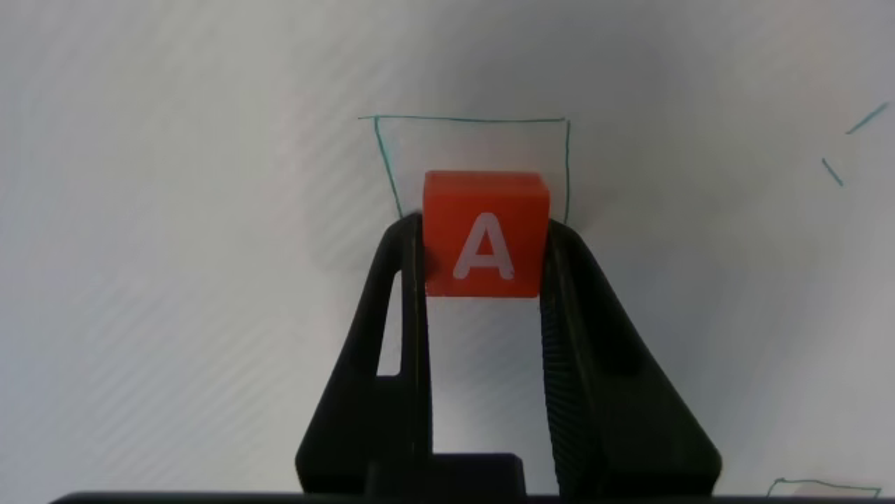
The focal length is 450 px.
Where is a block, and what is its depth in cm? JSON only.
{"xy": [485, 207], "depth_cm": 10.4}
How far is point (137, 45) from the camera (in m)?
0.10
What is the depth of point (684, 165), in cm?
11.5
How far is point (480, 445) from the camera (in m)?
0.16
